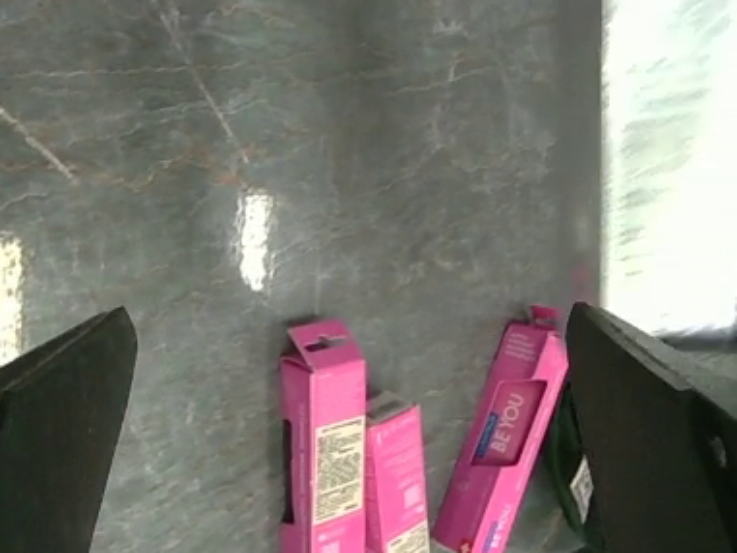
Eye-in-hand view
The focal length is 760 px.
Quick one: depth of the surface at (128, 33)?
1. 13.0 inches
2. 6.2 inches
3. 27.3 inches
1
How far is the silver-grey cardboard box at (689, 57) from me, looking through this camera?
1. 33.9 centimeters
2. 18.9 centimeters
2
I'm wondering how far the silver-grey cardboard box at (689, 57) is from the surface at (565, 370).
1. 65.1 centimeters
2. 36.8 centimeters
2
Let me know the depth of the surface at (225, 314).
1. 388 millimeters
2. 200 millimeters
1
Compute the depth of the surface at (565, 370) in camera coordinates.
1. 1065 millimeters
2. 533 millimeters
2
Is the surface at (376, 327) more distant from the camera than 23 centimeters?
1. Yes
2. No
1
